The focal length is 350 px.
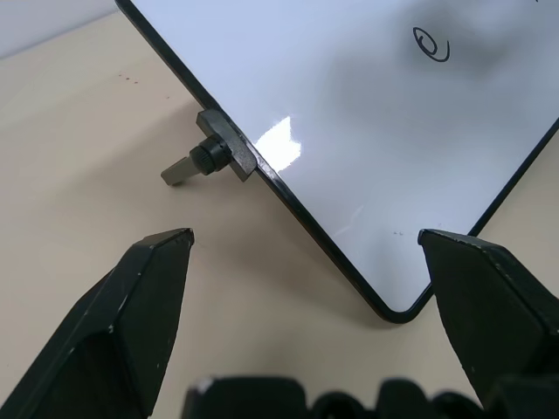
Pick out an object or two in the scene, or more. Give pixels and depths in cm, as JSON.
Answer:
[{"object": "drawings", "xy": [432, 44], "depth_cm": 17.0}, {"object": "little black knob", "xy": [206, 159], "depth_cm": 12.5}]

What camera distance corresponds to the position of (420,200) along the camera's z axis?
0.499 ft

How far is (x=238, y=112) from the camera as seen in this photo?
0.134 metres

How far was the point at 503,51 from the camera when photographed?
0.187m

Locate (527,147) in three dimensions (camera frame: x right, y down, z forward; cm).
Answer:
(13.3, -3.4, 18.2)

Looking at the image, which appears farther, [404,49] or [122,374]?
[404,49]

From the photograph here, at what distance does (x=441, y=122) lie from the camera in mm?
164

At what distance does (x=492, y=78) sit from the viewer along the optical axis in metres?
0.181

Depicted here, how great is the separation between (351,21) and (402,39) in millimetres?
28

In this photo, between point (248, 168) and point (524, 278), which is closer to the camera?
point (524, 278)

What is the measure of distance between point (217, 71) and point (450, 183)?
0.115m

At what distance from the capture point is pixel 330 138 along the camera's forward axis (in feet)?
0.469

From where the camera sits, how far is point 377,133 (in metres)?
0.151

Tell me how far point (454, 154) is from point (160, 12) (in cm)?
14.2

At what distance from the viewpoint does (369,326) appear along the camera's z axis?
152mm

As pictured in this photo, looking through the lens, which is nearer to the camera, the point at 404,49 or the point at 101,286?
the point at 101,286

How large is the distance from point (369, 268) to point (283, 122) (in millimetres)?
68

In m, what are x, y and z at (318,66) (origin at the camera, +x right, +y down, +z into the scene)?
(0.016, -0.062, 0.147)
